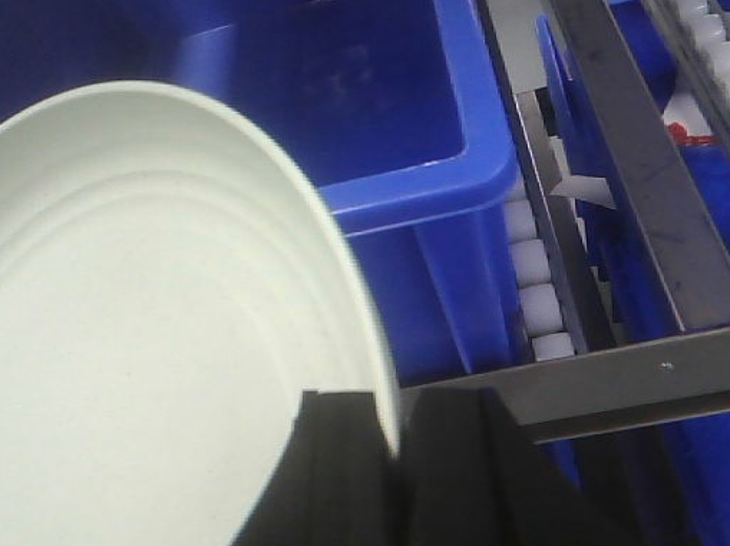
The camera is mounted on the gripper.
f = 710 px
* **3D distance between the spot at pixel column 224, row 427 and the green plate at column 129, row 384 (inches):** 1.2
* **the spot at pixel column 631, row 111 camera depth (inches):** 17.6
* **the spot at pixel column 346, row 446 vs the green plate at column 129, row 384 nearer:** spot at pixel column 346, row 446
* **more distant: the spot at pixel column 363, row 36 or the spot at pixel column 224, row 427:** spot at pixel column 363, row 36
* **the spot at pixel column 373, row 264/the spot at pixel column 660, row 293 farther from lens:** spot at pixel column 660, row 293
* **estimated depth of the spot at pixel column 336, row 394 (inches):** 4.4
